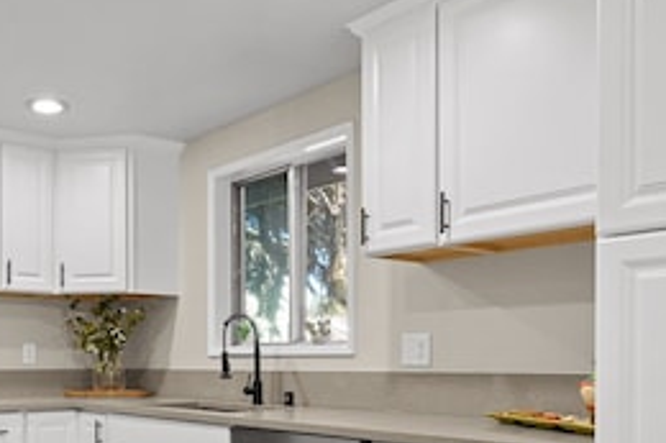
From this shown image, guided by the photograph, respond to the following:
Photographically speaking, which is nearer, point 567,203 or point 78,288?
point 567,203

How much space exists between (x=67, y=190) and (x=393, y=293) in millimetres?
1893

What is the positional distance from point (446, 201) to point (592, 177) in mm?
436

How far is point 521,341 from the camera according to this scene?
270cm

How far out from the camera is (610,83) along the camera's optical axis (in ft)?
6.30

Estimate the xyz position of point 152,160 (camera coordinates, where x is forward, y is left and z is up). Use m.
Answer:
(4.13, 0.97, 0.33)

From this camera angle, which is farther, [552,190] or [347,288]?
[347,288]

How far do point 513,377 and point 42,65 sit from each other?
6.88 ft

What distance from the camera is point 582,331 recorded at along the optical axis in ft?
8.39

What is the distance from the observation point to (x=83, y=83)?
3270 mm

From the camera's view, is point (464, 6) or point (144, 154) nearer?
point (464, 6)

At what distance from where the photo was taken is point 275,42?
3.00 m

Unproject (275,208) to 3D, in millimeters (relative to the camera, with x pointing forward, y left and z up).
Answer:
(3843, 296, 56)

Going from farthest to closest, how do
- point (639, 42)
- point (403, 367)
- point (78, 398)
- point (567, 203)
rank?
point (78, 398)
point (403, 367)
point (567, 203)
point (639, 42)

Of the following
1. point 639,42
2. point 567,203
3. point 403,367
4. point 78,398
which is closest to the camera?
point 639,42

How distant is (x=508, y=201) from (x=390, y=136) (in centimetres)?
49

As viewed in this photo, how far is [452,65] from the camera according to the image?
8.45 ft

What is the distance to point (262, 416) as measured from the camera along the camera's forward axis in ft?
9.12

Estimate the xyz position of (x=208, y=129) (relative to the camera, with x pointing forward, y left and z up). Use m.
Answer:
(4.04, 0.65, 0.47)

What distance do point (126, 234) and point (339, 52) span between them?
151 centimetres

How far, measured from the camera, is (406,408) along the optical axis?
2984 millimetres

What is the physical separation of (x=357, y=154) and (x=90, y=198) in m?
1.50

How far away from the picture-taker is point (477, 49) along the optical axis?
2514 mm
